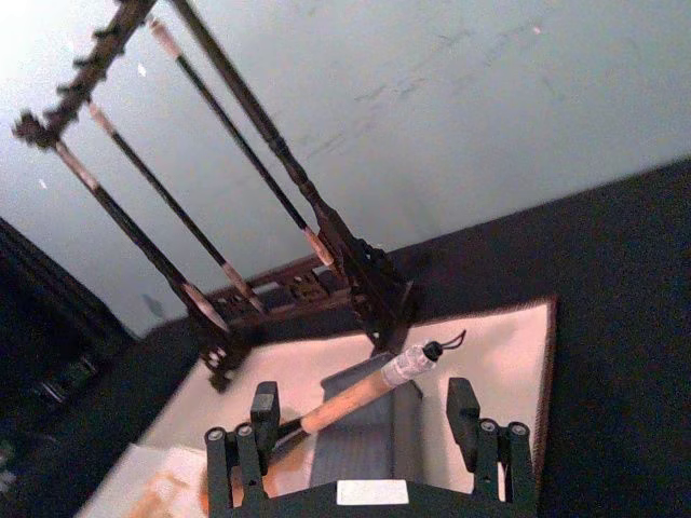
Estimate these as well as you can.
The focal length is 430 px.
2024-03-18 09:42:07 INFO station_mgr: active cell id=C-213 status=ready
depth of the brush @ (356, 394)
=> 24.8 cm
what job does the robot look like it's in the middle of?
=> probably picking up a brush to hang on the rack
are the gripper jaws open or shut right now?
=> the gripper jaws are open, with a wide gap between them.
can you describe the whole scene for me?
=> a dark ornate stand with thin brushes hanging from it sits on a black surface, next to a pale mat with a dark edge. a brush with a wooden handle and a looped cord lies tilted across a dark rectangular object on the mat, in front of the black gripper. behind it all is a pale bluish wall with a few scuffs.
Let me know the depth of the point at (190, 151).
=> 59.8 cm
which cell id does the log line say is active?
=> the active cell id is C-213.
